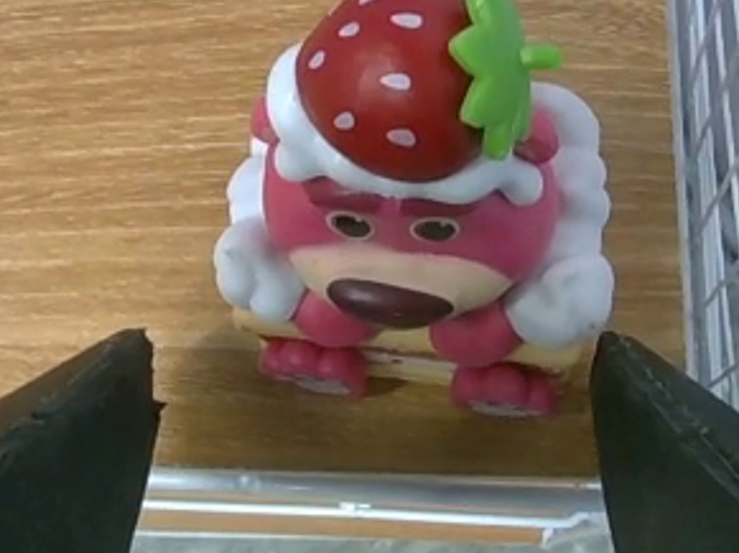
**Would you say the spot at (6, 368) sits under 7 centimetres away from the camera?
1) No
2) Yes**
1

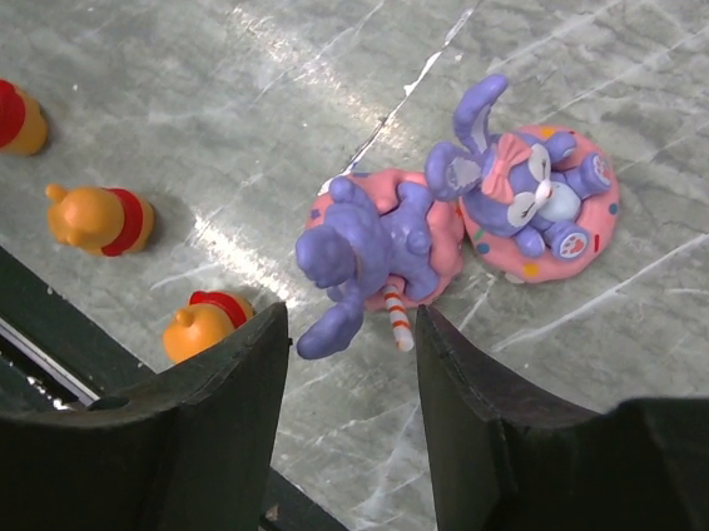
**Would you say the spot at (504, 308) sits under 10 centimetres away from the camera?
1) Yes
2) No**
2

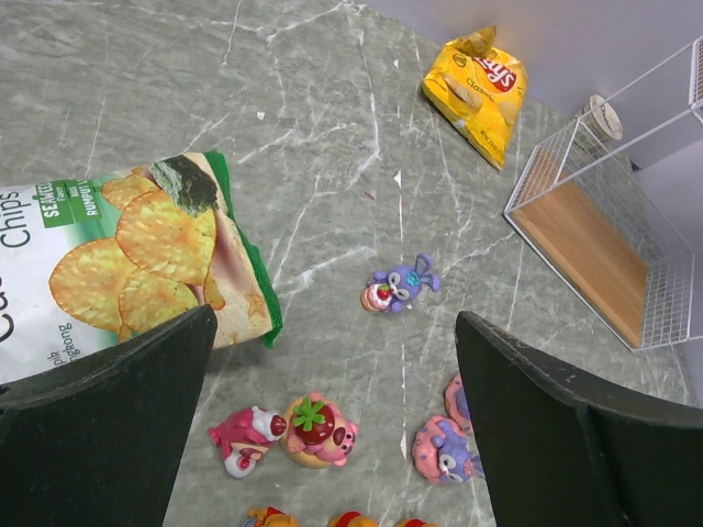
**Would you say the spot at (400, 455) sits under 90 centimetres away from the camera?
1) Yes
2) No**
1

